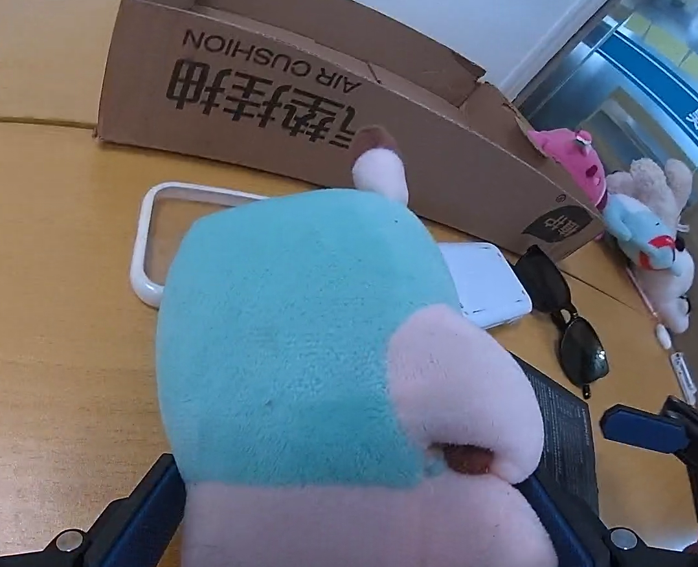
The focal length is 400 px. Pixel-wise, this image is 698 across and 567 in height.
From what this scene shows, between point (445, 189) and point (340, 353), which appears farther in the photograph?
point (445, 189)

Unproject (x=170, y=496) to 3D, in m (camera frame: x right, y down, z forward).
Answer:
(-0.046, 0.053, 0.084)

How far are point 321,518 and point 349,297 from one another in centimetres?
4.7

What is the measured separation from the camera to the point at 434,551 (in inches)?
2.48

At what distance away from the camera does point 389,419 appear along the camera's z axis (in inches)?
2.95

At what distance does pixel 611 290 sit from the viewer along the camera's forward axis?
1.703 feet

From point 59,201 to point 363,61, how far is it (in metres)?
0.455

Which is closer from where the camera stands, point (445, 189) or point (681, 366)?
point (445, 189)

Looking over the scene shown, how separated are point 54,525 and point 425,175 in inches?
10.67

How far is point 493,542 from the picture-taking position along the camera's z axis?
0.064 meters

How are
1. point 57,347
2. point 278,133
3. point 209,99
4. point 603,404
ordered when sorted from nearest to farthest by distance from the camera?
1. point 57,347
2. point 209,99
3. point 278,133
4. point 603,404

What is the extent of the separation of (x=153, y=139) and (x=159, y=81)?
38mm

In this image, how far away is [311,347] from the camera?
0.082 meters

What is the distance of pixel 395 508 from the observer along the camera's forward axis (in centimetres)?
6.8

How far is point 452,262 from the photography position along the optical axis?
0.798 feet

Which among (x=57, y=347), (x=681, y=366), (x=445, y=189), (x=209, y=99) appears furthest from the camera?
(x=681, y=366)

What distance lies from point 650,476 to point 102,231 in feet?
1.710

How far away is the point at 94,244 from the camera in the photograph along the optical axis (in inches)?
6.08

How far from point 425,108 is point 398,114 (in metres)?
0.016

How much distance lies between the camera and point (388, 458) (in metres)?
0.073

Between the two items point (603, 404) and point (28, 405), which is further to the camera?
point (603, 404)

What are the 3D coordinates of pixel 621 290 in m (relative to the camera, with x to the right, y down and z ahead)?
(0.462, -0.004, 0.560)

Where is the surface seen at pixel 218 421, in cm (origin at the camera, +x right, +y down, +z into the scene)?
(-2.8, 2.9, 7.9)
